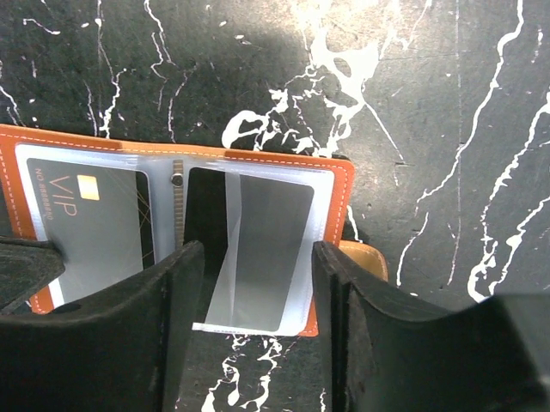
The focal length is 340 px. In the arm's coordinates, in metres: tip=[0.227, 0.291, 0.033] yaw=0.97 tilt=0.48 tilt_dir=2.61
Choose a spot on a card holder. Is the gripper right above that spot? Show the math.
Card holder: pixel (259, 208)
Going straight down, the gripper lands at: (258, 234)
Error right in the picture ≈ 0.000 m
Error up in the picture ≈ 0.014 m
Picture right, in the arm's axes = (cos(yaw), sin(yaw)) = (cos(0.97), sin(0.97)) = (0.565, 0.825)
Picture up, in the arm's axes = (-sin(yaw), cos(yaw)) = (-0.825, 0.565)
Move = error right × picture right + error up × picture up = 0.000 × (0.565, 0.825) + 0.014 × (-0.825, 0.565) = (-0.012, 0.008) m
Goal = tip + move = (0.227, 0.291) + (-0.012, 0.008) = (0.215, 0.299) m
Distance to move = √((-0.012)² + 0.008²) = 0.014 m
Lined up (within 0.02 m)? 0.014 < 0.02, so yes
